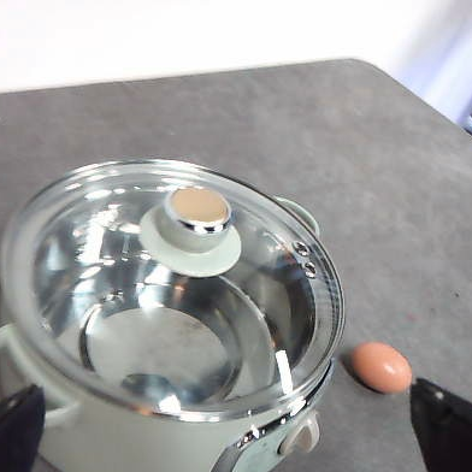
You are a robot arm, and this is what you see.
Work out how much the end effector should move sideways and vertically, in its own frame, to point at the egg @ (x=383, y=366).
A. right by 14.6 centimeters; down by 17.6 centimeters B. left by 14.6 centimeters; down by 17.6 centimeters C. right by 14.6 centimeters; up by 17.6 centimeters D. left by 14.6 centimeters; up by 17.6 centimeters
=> A
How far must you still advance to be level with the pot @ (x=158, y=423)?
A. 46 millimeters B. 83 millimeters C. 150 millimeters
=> C
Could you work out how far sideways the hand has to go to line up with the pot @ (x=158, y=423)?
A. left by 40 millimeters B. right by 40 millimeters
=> A
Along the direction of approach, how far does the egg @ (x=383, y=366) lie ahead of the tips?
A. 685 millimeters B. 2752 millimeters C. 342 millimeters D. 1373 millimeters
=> C
